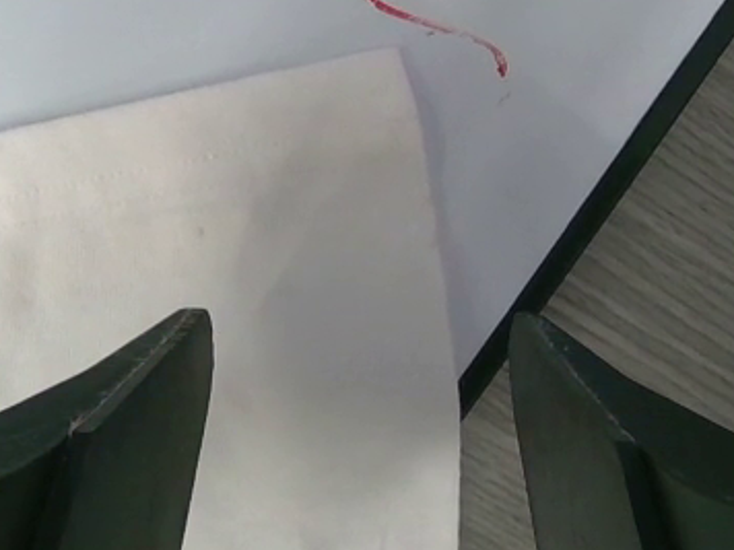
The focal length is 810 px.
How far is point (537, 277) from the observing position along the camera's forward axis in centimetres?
17.6

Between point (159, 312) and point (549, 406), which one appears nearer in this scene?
point (549, 406)

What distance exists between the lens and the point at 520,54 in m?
0.17

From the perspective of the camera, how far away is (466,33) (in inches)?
6.53

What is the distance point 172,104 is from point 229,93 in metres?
0.01

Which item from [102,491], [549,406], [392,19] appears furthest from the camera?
[392,19]

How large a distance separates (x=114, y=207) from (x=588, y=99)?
10.3 cm

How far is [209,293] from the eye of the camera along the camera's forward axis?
0.17 metres

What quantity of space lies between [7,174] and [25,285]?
0.079 ft

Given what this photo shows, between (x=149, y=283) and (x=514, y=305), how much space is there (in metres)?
0.08

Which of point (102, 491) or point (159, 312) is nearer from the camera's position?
point (102, 491)

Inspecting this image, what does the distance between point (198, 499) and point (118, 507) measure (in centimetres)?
8.8

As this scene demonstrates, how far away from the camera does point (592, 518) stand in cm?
9.7

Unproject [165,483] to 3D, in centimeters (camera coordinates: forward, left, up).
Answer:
(11.9, 2.9, -3.0)

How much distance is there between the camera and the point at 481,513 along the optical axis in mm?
189

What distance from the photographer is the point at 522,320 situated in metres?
0.14

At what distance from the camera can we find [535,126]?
0.17 metres

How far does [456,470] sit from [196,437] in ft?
0.21

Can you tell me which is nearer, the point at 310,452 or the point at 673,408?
the point at 673,408

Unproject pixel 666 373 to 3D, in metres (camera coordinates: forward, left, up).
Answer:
(0.183, -0.068, -0.022)

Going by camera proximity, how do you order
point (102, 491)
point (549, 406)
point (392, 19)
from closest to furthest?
point (102, 491), point (549, 406), point (392, 19)

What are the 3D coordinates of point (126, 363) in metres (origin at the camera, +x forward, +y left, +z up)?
(0.113, 0.033, -0.012)

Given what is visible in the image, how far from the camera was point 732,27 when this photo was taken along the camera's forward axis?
0.17 meters
